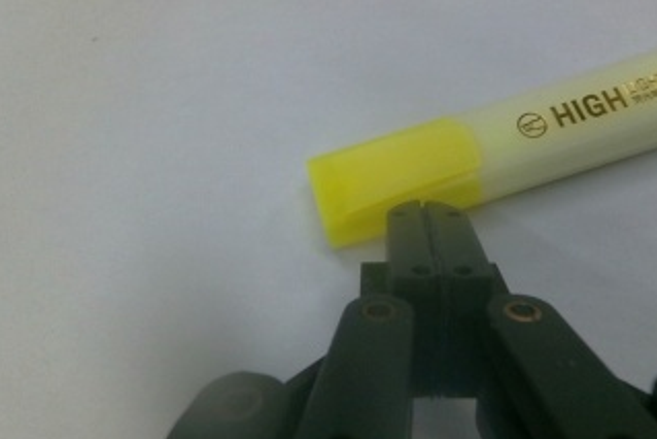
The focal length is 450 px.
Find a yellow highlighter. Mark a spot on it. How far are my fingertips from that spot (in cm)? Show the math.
Where the fingertips would meet: pixel (417, 235), depth ≈ 11.2 cm
Yellow highlighter: pixel (468, 157), depth ≈ 10.9 cm
Forward = object depth - fingertip depth = 10.9 - 11.2 = -0.3 cm
Right of the fingertips ≈ 1.2 cm
Down from the fingertips ≈ -1.9 cm
Total distance = sqrt(forward^2 + right^2 + down^2) = sqrt((-0.3)^2 + 1.2^2 + (-1.9)^2) = 2.3 cm
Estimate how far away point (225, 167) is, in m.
0.127
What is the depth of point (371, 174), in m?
0.112
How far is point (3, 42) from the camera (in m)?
0.148
